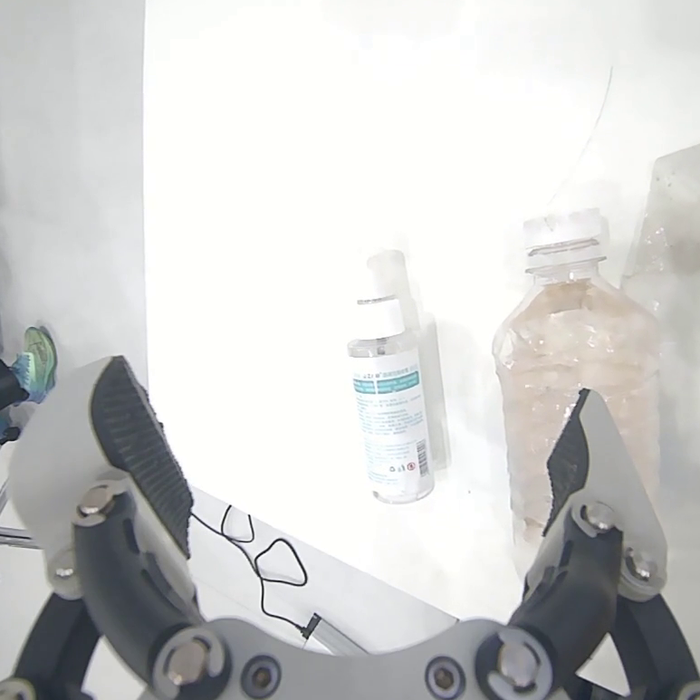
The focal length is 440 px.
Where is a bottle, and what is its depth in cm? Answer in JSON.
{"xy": [383, 353], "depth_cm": 23.1}
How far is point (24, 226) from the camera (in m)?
1.340
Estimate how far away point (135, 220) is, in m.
1.130
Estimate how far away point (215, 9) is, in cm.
24.5
